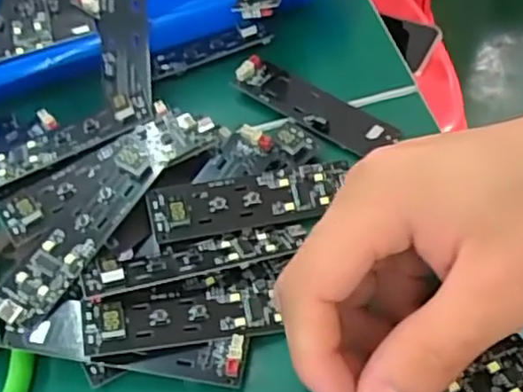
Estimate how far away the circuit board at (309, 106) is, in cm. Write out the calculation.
Edge pixels: (241, 63), (393, 144)
Actual span ≈ 8.5 cm
Apparent span = √((393 − 241)² + (144 − 63)²) = 172 px
Focal length ≈ 680 px
Distance = focal length × actual span / apparent span = 680 × 8.5 / 172 = 33.6 cm
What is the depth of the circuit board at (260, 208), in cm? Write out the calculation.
Edge pixels: (148, 213), (343, 182)
Actual span ≈ 8.5 cm
Apparent span = √((343 − 148)² + (213 − 182)²) = 197 px
Distance = focal length × actual span / apparent span = 680 × 8.5 / 197 = 29.3 cm
